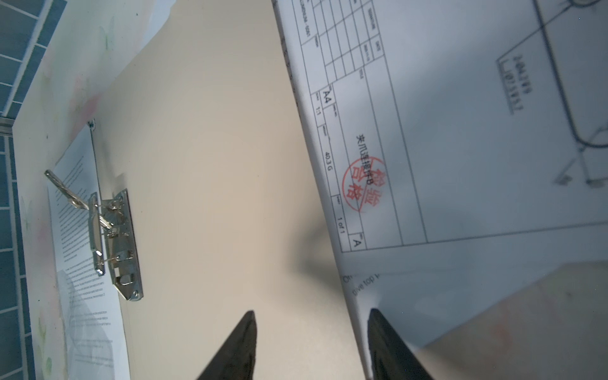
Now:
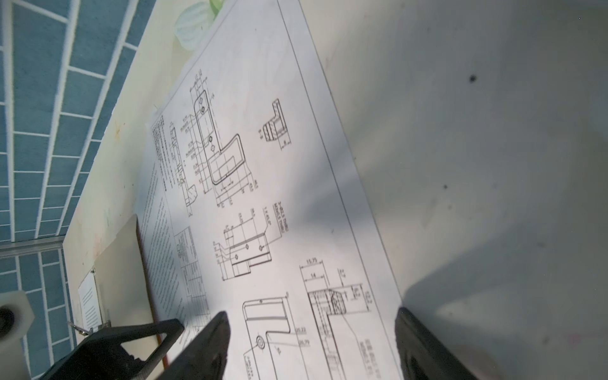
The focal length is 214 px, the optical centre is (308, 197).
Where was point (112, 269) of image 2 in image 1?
[109, 111]
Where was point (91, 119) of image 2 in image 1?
out of view
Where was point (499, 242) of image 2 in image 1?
out of view
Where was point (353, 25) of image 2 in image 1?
out of view
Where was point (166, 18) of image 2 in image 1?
out of view
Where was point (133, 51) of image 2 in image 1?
out of view
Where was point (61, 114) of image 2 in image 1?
out of view
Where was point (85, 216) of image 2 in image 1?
[59, 60]
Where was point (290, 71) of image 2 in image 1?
out of view
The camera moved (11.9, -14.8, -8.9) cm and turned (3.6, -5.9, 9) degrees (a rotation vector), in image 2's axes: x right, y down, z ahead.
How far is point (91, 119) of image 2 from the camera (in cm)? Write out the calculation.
In image 1: out of view, so can't triangulate
Depth by eye ~ 34.8 cm
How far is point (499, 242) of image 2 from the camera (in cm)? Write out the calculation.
In image 1: out of view, so can't triangulate
Depth by eye ~ 7.3 cm
